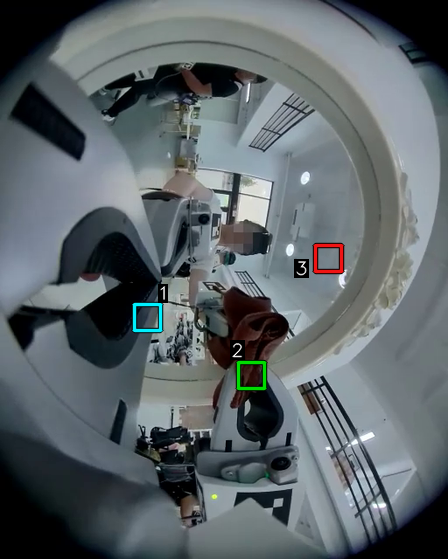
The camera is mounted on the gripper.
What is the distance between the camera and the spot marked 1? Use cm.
8.0 cm
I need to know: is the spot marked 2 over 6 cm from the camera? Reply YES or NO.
YES
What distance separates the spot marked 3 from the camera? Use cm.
386.9 cm
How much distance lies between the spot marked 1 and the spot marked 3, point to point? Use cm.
531.1 cm
